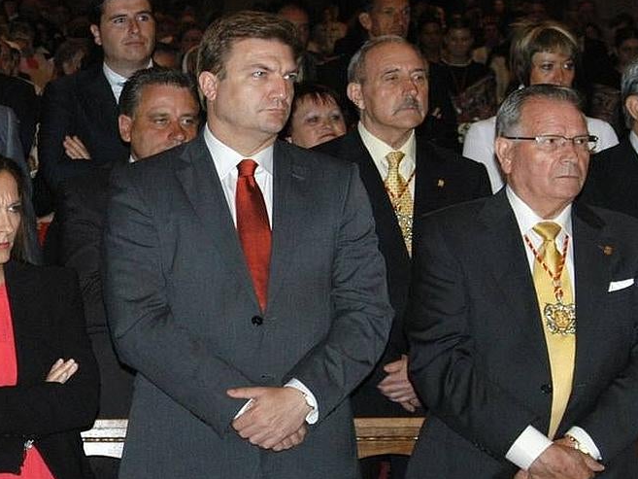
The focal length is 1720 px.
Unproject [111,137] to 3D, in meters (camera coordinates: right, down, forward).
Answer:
(-0.74, -0.36, 6.11)

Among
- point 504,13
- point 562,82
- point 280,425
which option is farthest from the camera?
point 504,13

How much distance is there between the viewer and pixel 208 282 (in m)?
3.89

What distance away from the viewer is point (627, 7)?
24410 millimetres

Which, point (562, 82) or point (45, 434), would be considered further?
point (562, 82)

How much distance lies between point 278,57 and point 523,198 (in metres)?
0.68

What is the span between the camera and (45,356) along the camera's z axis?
3.95 m

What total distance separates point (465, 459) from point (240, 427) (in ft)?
1.90

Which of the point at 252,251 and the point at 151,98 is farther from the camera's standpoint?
the point at 151,98

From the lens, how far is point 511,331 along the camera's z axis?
3958mm

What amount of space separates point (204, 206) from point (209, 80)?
294 mm

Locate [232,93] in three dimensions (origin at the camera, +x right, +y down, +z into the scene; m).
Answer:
(-0.20, -0.33, 3.90)

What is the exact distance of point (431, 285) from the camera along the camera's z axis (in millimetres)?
4016

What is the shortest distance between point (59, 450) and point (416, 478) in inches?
32.9

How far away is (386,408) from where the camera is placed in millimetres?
5038

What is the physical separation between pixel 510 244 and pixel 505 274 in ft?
0.24

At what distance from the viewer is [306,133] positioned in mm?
5587

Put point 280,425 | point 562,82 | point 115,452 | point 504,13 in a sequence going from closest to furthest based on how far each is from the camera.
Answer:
point 280,425 → point 115,452 → point 562,82 → point 504,13

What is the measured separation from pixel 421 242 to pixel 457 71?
19.7ft

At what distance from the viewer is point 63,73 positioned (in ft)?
34.7

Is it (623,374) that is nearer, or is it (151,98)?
(623,374)

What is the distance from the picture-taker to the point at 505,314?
3.96m

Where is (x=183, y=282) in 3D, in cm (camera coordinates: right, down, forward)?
(-31, 10, 390)
